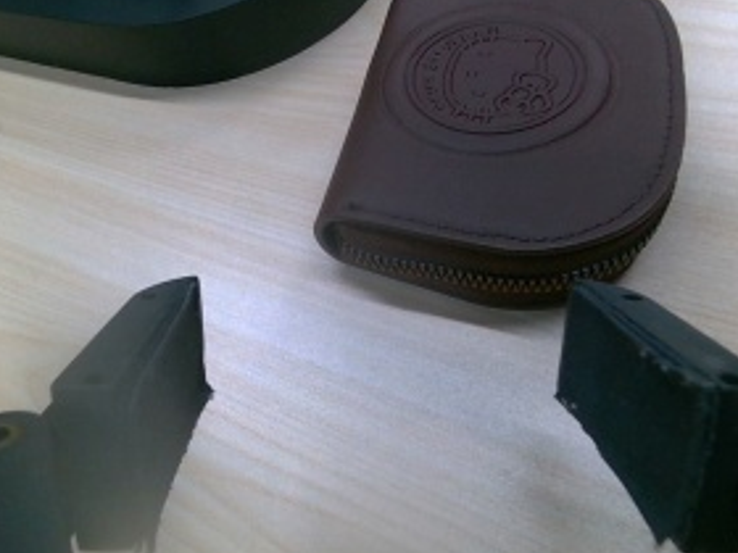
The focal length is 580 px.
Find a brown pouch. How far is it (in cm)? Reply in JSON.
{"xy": [502, 188], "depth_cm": 13.7}
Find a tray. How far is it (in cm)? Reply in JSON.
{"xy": [125, 6], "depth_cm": 26.2}
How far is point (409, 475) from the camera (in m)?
0.136
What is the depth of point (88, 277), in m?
0.188
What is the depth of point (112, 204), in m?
0.203
